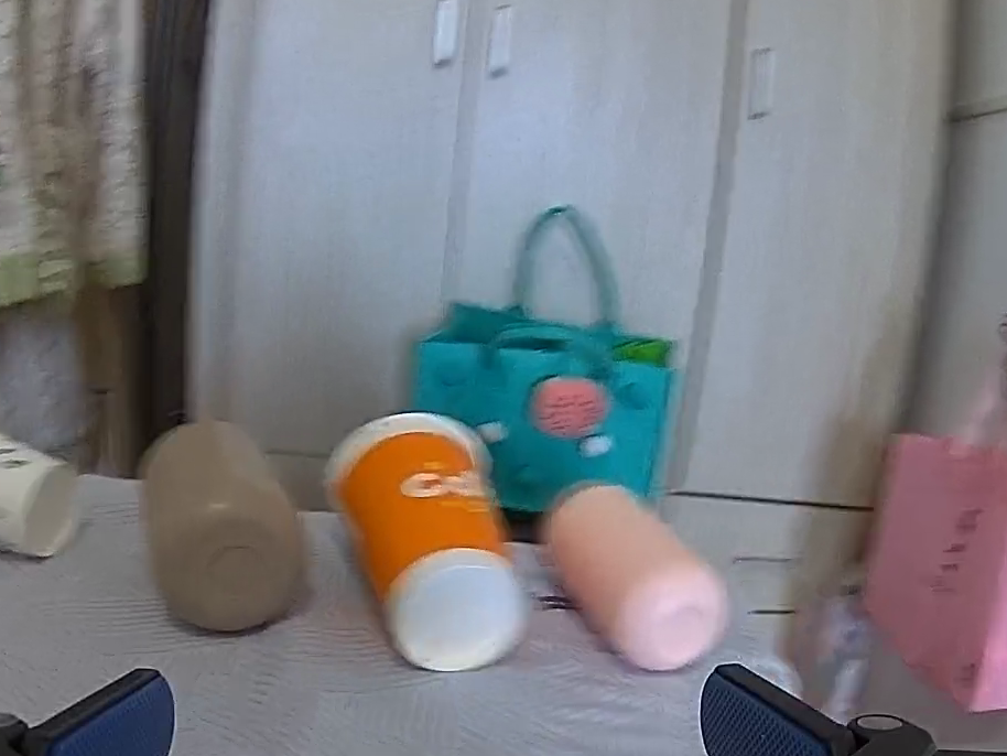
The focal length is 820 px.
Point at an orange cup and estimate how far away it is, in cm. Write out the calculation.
Position in the image: (409, 489)
Edge pixels: (365, 572), (498, 513)
Span in the image = √((498 − 365)² + (572 − 513)²) = 145 px
Physical span ≈ 6.9 cm
Distance from the camera = focal length × physical span / span in the image = 820 × 6.9 / 145 = 39.0 cm
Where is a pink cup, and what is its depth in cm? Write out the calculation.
Position in the image: (629, 574)
Edge pixels: (588, 624), (674, 535)
Span in the image = √((674 − 588)² + (624 − 535)²) = 124 px
Physical span ≈ 6.1 cm
Distance from the camera = focal length × physical span / span in the image = 820 × 6.1 / 124 = 40.3 cm
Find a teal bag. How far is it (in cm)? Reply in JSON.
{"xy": [567, 405], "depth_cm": 89.6}
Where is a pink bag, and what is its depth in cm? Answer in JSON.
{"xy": [965, 519], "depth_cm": 81.7}
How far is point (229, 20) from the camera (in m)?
0.95
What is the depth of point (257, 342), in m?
1.10
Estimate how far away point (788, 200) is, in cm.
101.8
